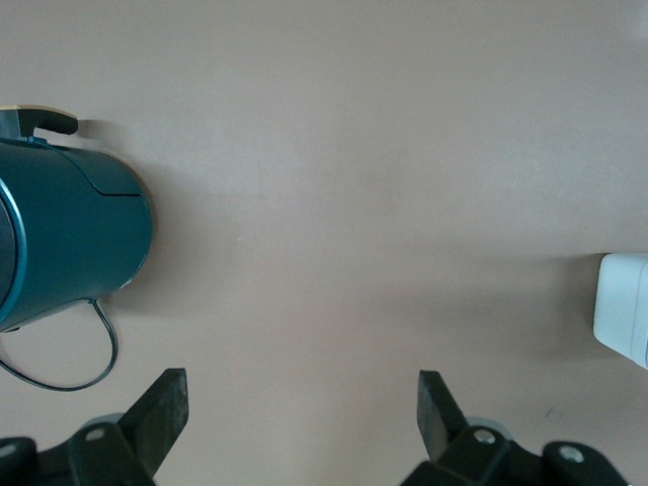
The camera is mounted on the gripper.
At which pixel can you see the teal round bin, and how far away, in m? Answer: (71, 238), 0.405 meters
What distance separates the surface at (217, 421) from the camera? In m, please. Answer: 0.633 meters.
